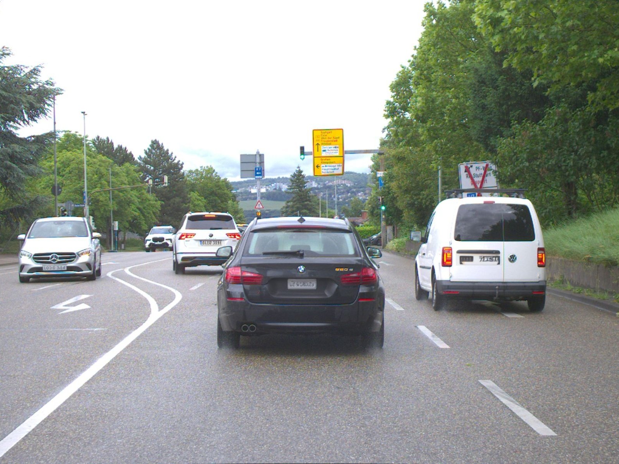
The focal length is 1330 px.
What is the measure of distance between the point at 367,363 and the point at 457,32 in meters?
32.7

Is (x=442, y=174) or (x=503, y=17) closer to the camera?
(x=503, y=17)

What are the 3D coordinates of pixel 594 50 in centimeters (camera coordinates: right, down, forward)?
(595, -378, 2774)

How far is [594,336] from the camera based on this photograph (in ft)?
55.8

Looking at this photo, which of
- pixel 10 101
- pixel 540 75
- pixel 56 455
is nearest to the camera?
pixel 56 455

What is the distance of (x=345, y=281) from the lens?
13383 mm

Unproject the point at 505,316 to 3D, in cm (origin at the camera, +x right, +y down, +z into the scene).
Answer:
(299, 128, 2033)

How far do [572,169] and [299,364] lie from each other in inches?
740

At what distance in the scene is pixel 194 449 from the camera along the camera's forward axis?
8.61 meters

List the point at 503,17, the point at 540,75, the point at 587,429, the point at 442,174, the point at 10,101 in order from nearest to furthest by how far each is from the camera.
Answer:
1. the point at 587,429
2. the point at 503,17
3. the point at 540,75
4. the point at 442,174
5. the point at 10,101

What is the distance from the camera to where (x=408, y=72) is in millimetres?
56301

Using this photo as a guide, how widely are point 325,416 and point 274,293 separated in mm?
3503

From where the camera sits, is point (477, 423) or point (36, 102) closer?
point (477, 423)

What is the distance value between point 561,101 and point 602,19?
610 centimetres

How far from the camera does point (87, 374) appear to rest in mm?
12591

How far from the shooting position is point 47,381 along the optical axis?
12.0 metres

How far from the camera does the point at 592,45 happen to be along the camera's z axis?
92.2 ft

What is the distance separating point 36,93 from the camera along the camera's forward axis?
222 ft

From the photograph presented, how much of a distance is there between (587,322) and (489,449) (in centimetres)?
1124

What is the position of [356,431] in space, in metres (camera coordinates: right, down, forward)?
(0.33, 1.40, 9.38)

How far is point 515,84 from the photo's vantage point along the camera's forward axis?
113ft

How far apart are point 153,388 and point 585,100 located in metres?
23.2

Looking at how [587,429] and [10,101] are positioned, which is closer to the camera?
[587,429]
